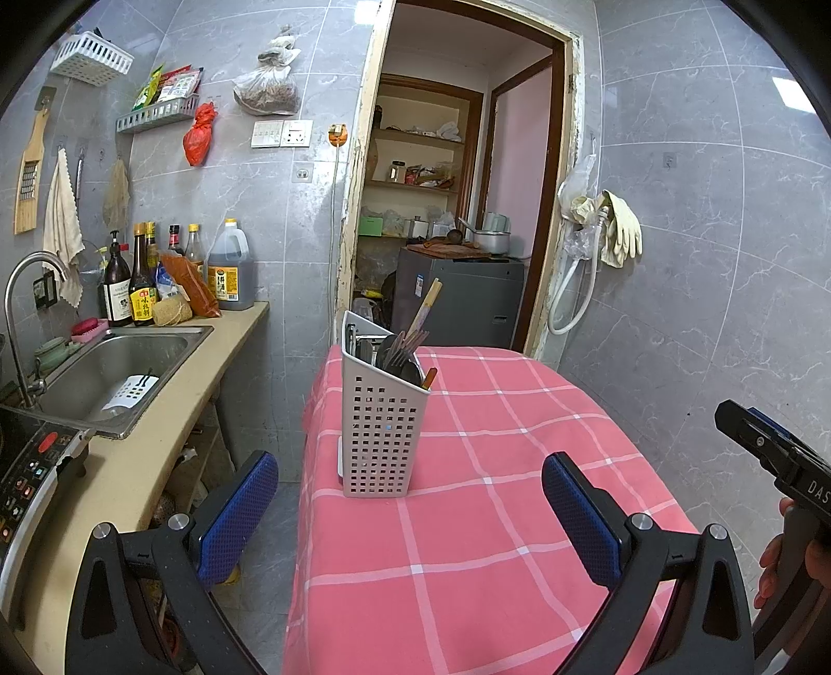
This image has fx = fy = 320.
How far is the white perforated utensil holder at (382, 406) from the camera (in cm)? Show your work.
Real size ≈ 7.1 cm
Edge pixels: (342, 404), (425, 404)
Size in pixels = 425 - 342 = 83 px
Distance from the camera = focal length × real size / size in pixels = 320 × 7.1 / 83 = 27.4 cm
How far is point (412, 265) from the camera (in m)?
1.501
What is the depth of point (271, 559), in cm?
84.6
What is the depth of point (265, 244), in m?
0.799
